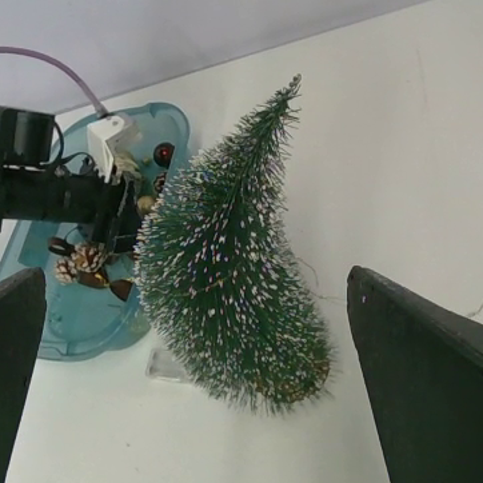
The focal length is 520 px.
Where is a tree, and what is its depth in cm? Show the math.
Position in the image: (232, 308)
Endpoints: (137, 263), (288, 244)
Apparent span = sqrt((288 - 137)^2 + (263 - 244)^2) = 152 px
Real span ≈ 7.9 cm
Distance = focal length * real span / apparent span = 520 * 7.9 / 152 = 27.0 cm
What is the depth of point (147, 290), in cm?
28.1
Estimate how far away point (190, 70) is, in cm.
89.8
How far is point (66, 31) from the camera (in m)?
0.86
